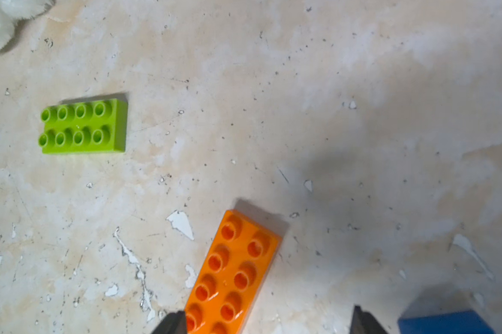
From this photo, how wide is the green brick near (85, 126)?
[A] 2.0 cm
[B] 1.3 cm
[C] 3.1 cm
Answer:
C
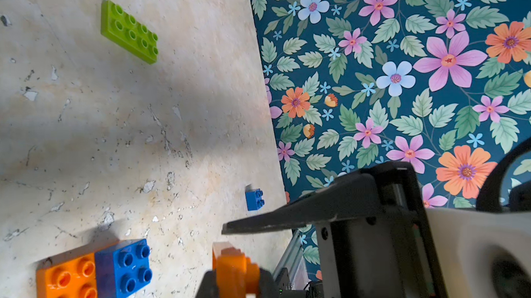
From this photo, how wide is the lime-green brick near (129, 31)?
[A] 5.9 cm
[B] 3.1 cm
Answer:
B
